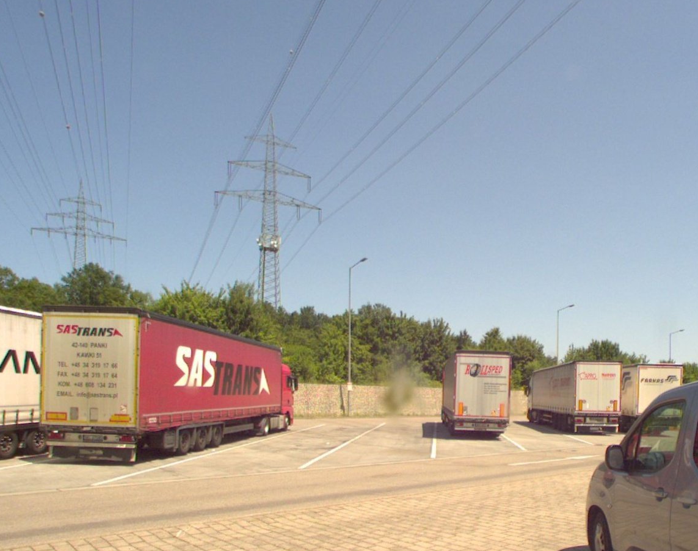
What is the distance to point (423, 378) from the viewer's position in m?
56.6

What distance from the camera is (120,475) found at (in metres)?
13.9

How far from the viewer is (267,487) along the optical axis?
11316 mm

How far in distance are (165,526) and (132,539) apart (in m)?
0.57

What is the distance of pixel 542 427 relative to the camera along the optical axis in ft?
119

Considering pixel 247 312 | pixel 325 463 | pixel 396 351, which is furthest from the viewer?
pixel 396 351

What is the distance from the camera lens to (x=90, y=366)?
15922mm

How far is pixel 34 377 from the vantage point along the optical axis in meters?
18.0

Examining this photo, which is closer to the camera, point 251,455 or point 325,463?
point 325,463

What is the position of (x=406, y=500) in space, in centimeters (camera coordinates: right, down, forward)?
(84, 325, 833)

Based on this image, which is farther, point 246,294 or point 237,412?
point 246,294

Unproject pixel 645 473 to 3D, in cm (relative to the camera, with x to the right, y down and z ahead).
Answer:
(222, 141, 400)

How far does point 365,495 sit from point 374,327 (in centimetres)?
4876

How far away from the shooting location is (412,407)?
5232 cm

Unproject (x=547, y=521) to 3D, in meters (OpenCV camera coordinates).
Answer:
(2.48, 2.98, 6.75)

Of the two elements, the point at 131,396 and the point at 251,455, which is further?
the point at 251,455

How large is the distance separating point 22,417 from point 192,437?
4.51 meters

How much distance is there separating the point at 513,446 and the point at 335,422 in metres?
19.2

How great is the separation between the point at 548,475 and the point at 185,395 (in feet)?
37.8

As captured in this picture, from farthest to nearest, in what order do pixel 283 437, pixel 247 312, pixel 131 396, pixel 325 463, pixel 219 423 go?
pixel 247 312 > pixel 283 437 > pixel 219 423 > pixel 325 463 > pixel 131 396

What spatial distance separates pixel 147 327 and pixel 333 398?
107 ft

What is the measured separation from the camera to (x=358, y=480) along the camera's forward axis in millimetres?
12146

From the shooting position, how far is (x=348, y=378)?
52.1 metres
